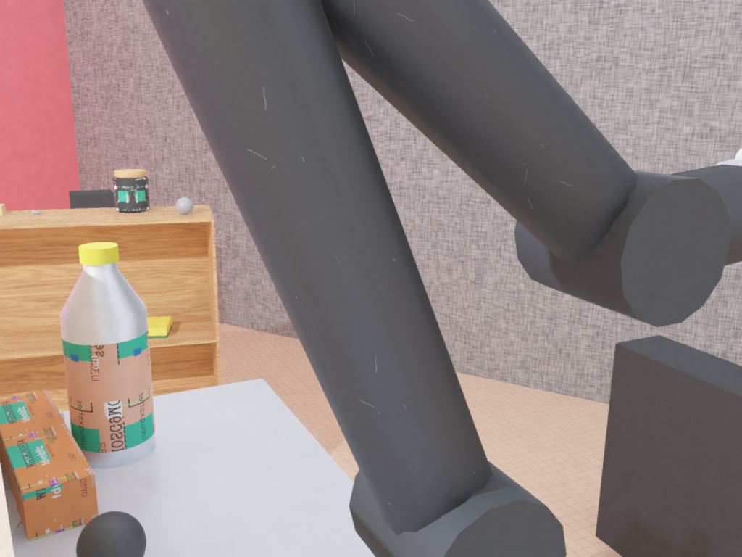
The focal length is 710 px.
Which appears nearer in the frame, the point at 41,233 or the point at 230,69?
the point at 230,69

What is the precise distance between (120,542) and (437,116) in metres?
0.346

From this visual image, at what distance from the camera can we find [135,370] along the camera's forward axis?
23.24 inches

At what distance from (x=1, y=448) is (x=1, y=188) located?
12.029ft

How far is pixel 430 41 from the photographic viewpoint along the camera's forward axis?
0.226m

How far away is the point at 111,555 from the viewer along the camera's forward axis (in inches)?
17.30

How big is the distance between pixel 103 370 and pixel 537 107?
0.444 m

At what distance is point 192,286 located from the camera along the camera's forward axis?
6.417 ft

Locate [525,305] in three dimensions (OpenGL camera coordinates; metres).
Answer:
(0.658, -0.116, -3.018)

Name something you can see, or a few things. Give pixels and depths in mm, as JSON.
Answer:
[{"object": "box", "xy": [44, 466], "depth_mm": 522}]

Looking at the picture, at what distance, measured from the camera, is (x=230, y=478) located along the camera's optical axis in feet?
1.912

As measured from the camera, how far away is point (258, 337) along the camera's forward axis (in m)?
3.677

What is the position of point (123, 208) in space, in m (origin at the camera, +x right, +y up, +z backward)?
(-0.615, 0.174, -1.761)

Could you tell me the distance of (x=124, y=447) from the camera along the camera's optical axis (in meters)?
0.596

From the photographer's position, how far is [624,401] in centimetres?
188.9

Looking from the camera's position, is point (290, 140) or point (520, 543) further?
point (520, 543)

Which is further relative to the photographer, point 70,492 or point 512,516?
point 70,492

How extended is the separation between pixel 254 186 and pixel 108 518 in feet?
1.072
